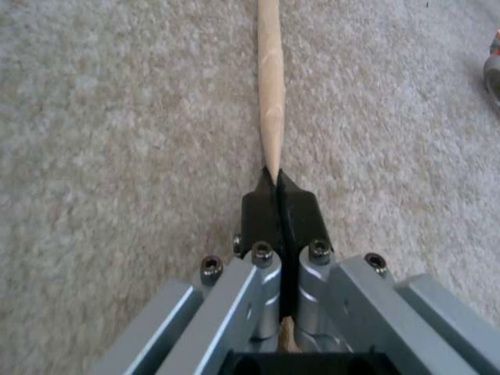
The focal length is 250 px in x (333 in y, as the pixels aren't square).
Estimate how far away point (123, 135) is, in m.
0.105
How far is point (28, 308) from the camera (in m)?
0.076
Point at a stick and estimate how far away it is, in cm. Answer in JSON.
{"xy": [271, 86], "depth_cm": 14.4}
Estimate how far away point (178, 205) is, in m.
0.104
